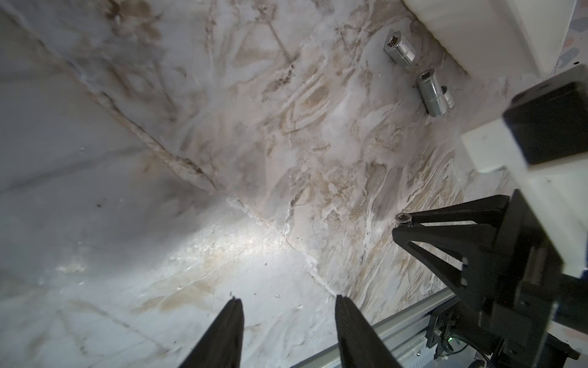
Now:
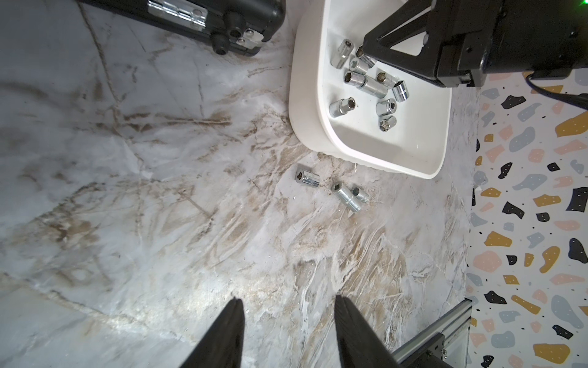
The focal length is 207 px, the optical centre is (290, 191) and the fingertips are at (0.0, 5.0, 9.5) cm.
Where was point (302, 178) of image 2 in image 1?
[396, 45]
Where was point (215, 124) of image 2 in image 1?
out of view
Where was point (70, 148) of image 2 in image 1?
out of view
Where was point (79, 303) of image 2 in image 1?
[137, 124]
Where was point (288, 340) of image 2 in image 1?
[350, 250]
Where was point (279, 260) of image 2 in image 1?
[354, 151]
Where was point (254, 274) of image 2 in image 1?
[327, 160]
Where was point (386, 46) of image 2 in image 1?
out of view
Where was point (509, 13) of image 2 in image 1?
out of view
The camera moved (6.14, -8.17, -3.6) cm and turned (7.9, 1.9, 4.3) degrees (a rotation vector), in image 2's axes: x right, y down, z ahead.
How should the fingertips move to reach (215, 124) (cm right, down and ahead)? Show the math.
In image 1: out of view, so can't triangulate
Estimated depth ~ 18.1 cm
Right of the camera ~ -6.6 cm
Down from the camera ~ -5.5 cm
From the fingertips = (right, down, depth) - fingertips = (-6.6, -5.5, 18.1) - (0.0, 5.0, 9.5) = (-6.6, -10.5, 8.6) cm
Between the fingers? no
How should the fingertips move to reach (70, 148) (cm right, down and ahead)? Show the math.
In image 1: out of view, so can't triangulate
Estimated depth ~ 13.3 cm
Right of the camera ~ -14.2 cm
Down from the camera ~ -2.6 cm
From the fingertips = (right, down, depth) - fingertips = (-14.2, -2.6, 13.3) - (0.0, 5.0, 9.5) = (-14.2, -7.6, 3.8) cm
Between the fingers? no
